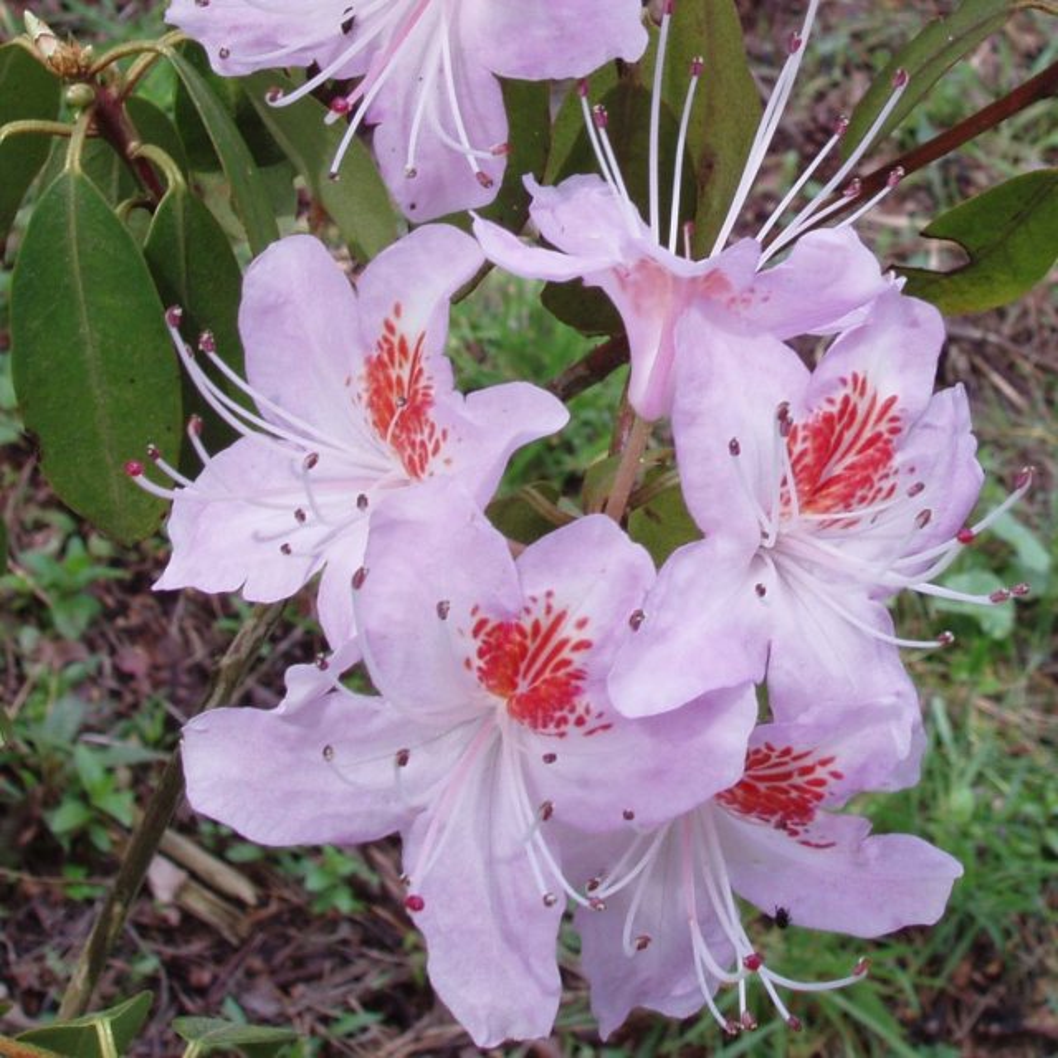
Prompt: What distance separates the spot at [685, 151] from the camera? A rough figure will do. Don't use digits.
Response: Twelve inches

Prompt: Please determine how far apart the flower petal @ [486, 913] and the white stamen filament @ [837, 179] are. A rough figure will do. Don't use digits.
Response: Four inches

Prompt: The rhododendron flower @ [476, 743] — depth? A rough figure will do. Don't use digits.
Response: Eleven inches

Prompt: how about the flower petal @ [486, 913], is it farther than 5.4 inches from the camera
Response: Yes

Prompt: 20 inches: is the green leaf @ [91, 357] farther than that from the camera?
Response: No

